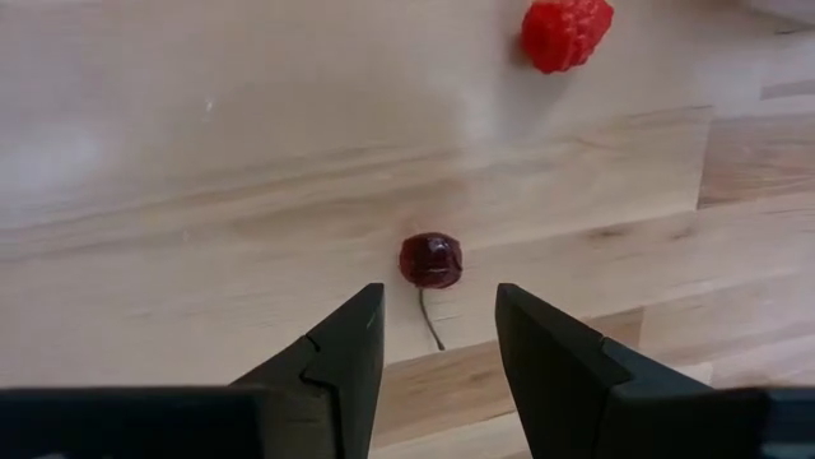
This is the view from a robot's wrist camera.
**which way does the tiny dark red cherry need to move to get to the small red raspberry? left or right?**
Right.

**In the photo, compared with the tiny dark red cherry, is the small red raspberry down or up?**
Up.

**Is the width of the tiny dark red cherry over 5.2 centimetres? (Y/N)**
N.

